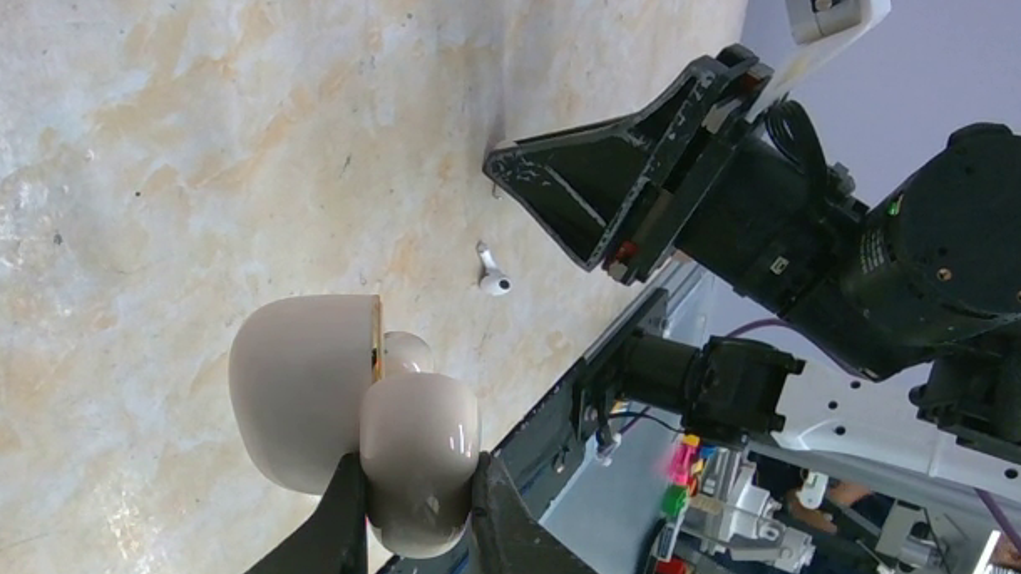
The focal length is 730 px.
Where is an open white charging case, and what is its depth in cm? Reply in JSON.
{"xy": [415, 434], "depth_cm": 12.2}
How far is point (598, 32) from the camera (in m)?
0.438
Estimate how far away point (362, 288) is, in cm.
32.0
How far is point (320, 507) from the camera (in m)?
0.116
